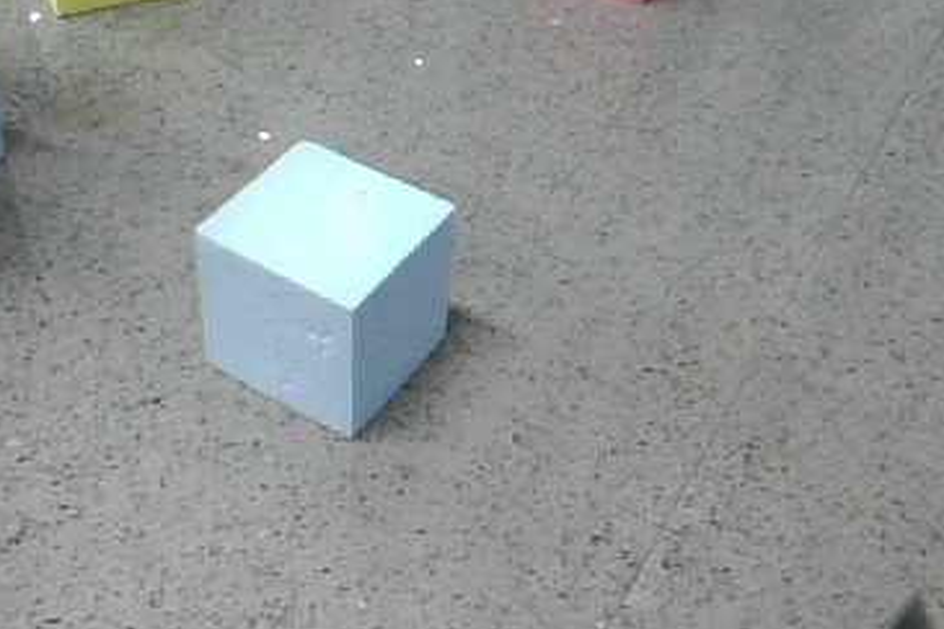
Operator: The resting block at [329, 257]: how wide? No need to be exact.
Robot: About 3 in.
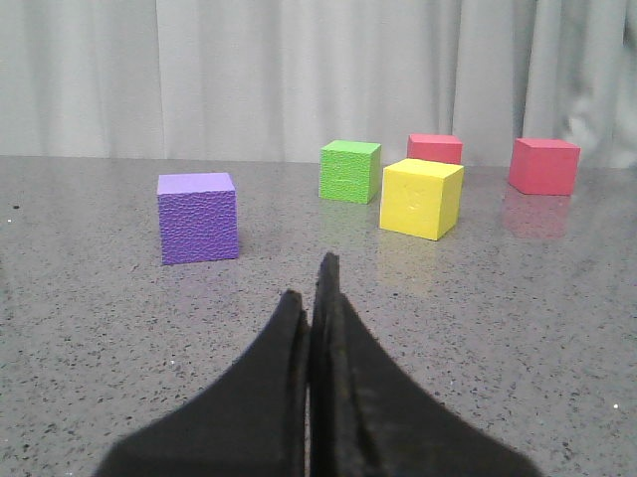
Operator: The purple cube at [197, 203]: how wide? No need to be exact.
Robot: About 2 in.
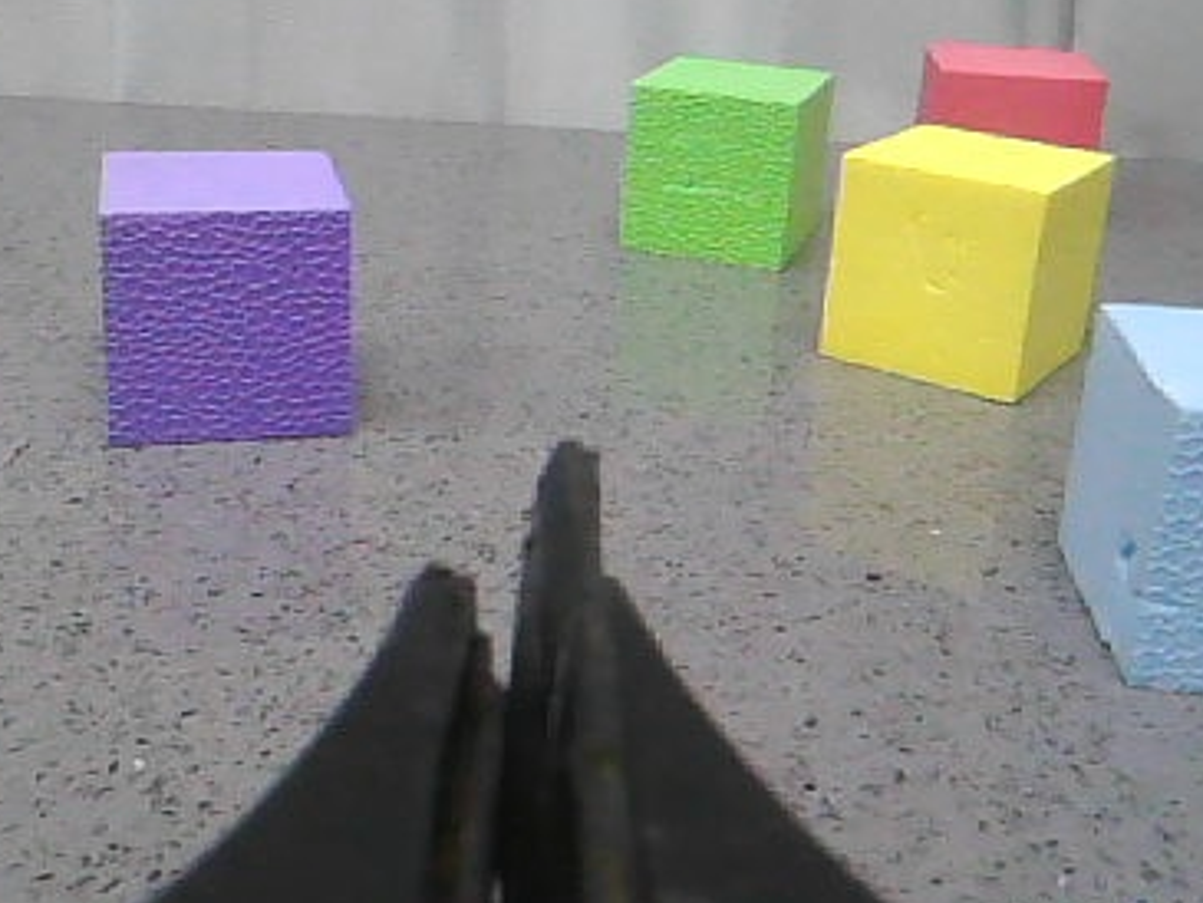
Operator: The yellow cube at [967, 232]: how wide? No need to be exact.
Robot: About 3 in.
